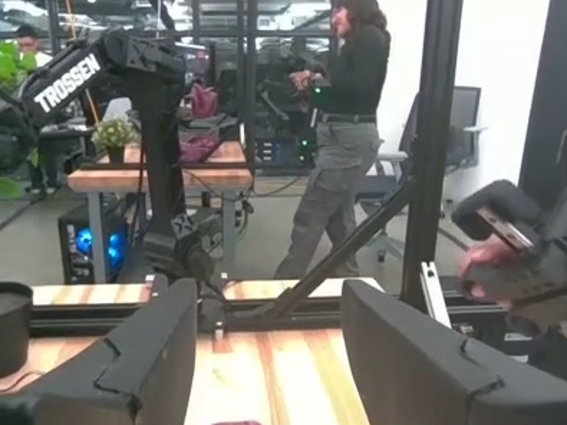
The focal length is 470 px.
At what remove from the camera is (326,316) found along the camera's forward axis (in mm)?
742

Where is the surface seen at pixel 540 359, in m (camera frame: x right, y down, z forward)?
(0.412, 0.239, 0.795)

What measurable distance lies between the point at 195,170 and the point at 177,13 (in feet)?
8.74

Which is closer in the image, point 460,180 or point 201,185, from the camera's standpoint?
point 201,185

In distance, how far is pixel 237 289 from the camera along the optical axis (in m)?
0.83

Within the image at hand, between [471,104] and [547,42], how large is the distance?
3.829ft

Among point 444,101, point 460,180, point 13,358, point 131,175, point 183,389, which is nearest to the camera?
point 183,389

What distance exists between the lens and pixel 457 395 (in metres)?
0.06

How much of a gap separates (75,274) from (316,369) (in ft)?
7.22

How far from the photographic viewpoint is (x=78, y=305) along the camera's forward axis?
73.8 centimetres

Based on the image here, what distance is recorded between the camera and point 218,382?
594 millimetres

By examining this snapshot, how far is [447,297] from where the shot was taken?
808 mm

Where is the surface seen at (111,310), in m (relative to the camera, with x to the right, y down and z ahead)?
(-0.281, 0.160, 0.728)

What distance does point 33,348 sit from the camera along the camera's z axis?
0.64 m

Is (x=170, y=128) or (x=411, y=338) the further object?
(x=170, y=128)

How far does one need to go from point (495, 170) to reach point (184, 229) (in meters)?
3.76

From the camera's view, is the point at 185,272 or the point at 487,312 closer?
the point at 185,272

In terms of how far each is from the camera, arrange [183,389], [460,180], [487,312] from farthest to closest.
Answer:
[460,180], [487,312], [183,389]

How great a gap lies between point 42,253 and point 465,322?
9.344ft

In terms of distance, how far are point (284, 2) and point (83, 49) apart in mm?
4232

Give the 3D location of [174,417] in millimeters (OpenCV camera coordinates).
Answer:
(-19, 35, 78)

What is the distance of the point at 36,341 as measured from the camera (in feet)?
2.15

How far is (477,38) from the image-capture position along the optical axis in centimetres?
381.0
